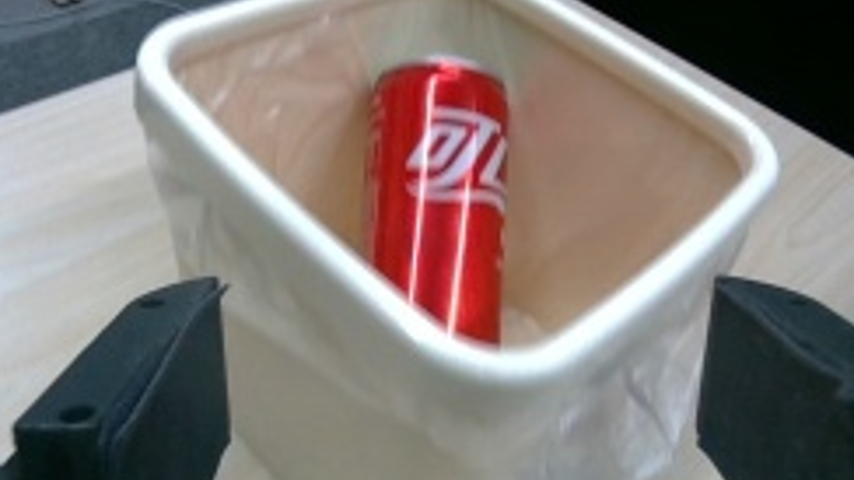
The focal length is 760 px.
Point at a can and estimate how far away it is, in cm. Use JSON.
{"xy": [442, 215], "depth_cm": 27.4}
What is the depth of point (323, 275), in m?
0.179
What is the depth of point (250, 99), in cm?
26.6
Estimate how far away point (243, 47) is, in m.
0.248
